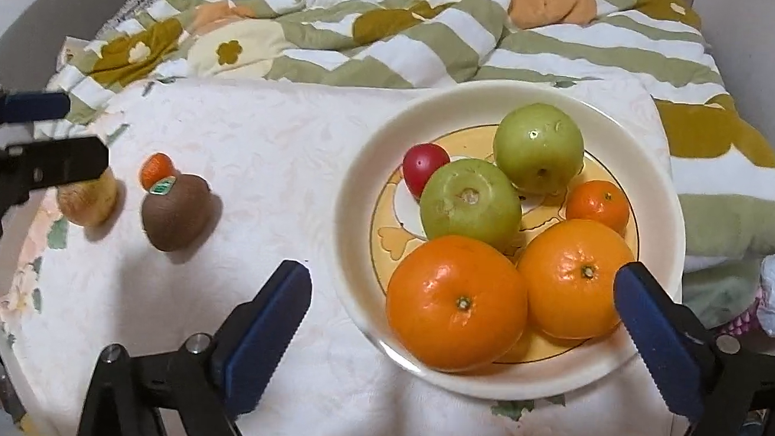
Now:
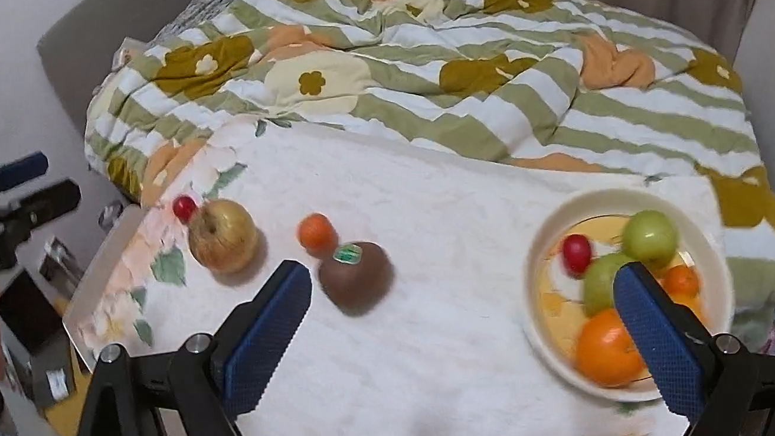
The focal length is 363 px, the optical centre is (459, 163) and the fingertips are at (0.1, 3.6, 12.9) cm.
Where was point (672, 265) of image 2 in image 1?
[577, 182]
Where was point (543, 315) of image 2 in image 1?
[369, 256]
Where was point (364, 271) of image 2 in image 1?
[177, 204]
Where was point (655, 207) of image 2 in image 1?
[549, 102]
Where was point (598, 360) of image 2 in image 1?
[409, 319]
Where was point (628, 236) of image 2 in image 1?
[500, 138]
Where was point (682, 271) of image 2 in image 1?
[593, 190]
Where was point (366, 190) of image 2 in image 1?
[217, 128]
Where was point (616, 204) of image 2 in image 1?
[502, 108]
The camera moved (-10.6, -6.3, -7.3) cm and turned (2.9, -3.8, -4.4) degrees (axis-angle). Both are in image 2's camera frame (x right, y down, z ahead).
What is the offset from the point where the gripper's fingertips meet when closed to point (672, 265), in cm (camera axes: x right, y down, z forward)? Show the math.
In image 1: (577, 182)
Lens distortion: too large to triangulate
Depth ≈ 29.3 cm
Right of the camera ≈ 20.3 cm
Down from the camera ≈ 9.7 cm
From the fingertips = (right, down, depth) − fingertips = (20.3, 9.7, 29.3) − (0.1, 3.6, 12.9) = (20.2, 6.1, 16.4) cm
Between the fingers? no
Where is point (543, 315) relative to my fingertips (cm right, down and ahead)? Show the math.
In image 1: (369, 256)
Lens distortion: small
Without the rotation = (369, 256) rotated by (-2.9, 3.8, 4.4) degrees = (386, 268)
Shift in x = 386 − 543 = -157 px
Pixels from centre = 386 − 459 = -73 px
Depth = (focal length × move right − pixels from centre × move ahead) ÷ shift = (363 × (-10.6) − (-73) × (-7.3)) ÷ (-157) = (-3847.8 − 532.9) ÷ (-157) = -4380.7 ÷ (-157) = 27.9 cm
Right of the camera ≈ 7.0 cm
Down from the camera ≈ 12.6 cm
From the fingertips = (right, down, depth) − fingertips = (7.0, 12.6, 27.9) − (0.1, 3.6, 12.9) = (6.9, 9.0, 15.0) cm
Between the fingers? no
